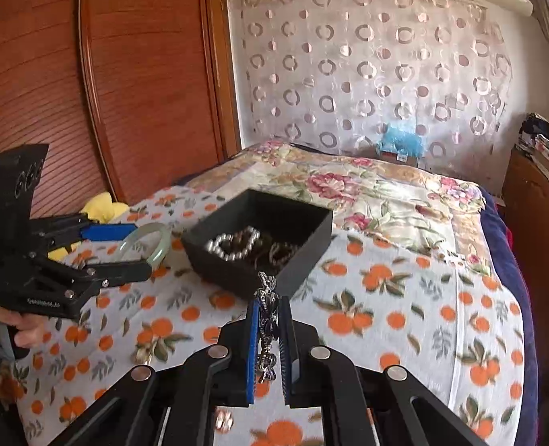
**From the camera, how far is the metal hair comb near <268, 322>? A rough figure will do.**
0.1 m

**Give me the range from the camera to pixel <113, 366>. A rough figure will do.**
0.2 m

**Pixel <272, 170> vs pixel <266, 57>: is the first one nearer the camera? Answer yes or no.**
yes

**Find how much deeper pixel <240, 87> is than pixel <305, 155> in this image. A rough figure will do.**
0.7 m

